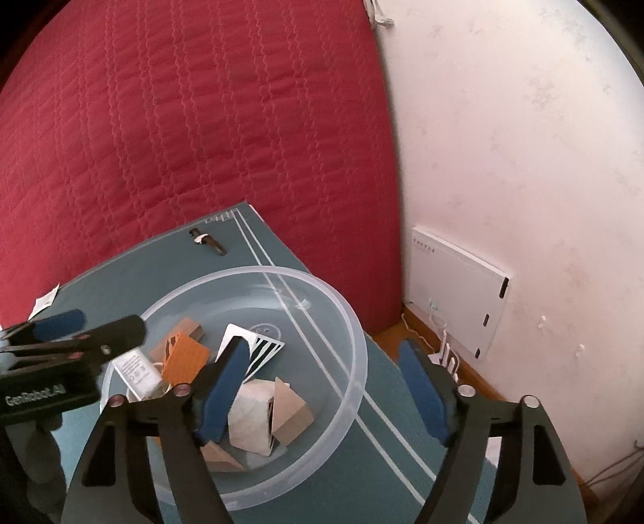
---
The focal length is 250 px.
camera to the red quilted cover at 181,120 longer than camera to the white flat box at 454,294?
no
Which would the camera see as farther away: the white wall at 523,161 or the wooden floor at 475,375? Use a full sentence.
Between the wooden floor at 475,375 and the white wall at 523,161, the one that lies farther from the camera is the wooden floor.
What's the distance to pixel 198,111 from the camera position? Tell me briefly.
The distance between the lens and pixel 198,111 is 0.448 metres.
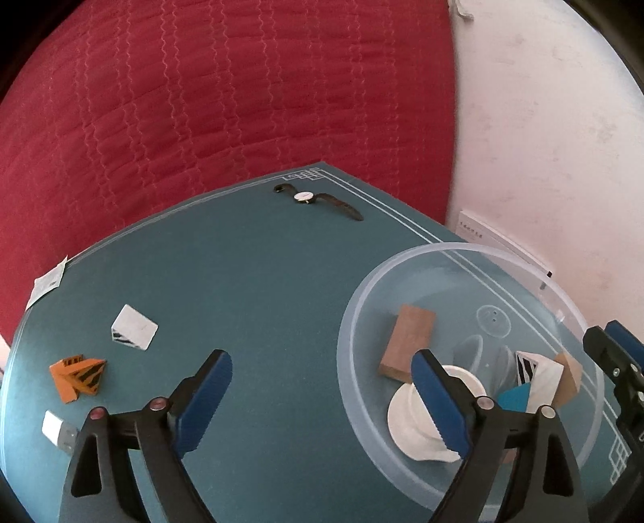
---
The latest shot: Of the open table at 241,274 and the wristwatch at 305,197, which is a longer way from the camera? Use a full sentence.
Comparing how far the open table at 241,274 and the wristwatch at 305,197 are from the camera, the farther is the wristwatch.
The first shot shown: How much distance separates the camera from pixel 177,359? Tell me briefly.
Measured from the camera, pixel 177,359 is 0.150 metres away.
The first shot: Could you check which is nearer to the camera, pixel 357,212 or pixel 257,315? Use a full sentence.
Of the two, pixel 357,212 and pixel 257,315, the one nearest the camera is pixel 257,315.
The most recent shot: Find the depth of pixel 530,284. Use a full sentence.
Seen from the camera, pixel 530,284 lies at a depth of 0.178 metres.
